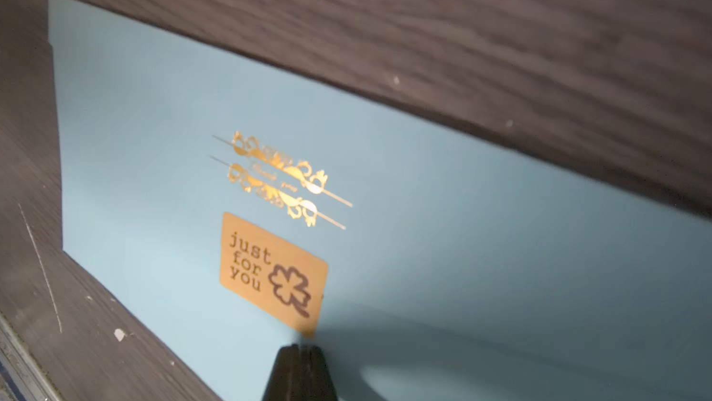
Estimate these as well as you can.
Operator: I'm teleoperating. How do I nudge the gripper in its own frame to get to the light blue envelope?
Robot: 4.2 centimetres right, 4.1 centimetres up, 2.1 centimetres back
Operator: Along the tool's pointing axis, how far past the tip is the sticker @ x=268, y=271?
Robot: 0.7 centimetres
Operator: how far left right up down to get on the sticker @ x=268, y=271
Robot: 1.3 centimetres left, 2.6 centimetres up
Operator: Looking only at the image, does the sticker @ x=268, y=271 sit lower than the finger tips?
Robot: no
